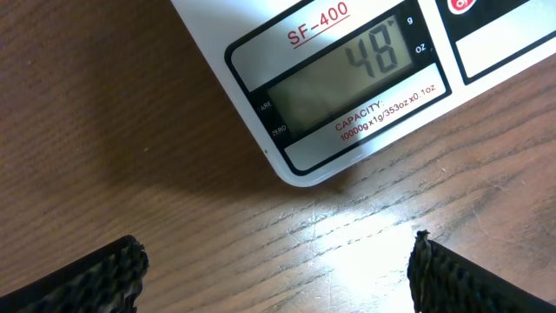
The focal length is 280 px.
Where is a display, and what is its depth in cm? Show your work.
Pixel: (369, 60)
Edges: (281, 114), (403, 39)
Apparent size = sqrt((403 - 281)^2 + (114 - 39)^2) = 143 px
Actual size: about 5.1 cm
Depth = focal length * actual size / apparent size = 280 * 5.1 / 143 = 10.0 cm
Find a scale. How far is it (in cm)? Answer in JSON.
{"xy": [340, 70], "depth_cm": 10.2}
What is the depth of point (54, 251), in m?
0.138
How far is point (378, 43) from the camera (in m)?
0.100
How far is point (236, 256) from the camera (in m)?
0.139
